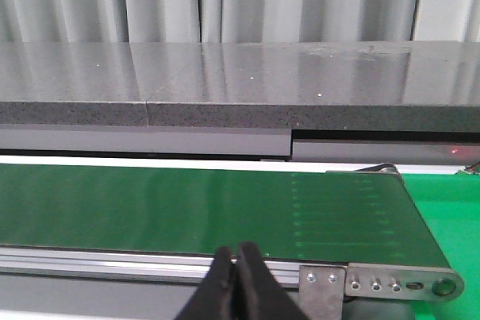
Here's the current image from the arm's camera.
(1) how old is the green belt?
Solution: can't tell from the photo
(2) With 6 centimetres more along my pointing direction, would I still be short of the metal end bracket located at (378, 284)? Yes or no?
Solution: yes
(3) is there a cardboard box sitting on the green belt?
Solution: No, there's no cardboard box on the belt.
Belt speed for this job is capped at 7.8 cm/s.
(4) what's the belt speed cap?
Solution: The belt speed cap is 7.8 cm/s.
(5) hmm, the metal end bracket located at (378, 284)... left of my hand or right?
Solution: right
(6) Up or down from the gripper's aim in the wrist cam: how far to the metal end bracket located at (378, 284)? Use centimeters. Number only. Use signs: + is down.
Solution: +10.7
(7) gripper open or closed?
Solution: can't tell, too dark and blurry
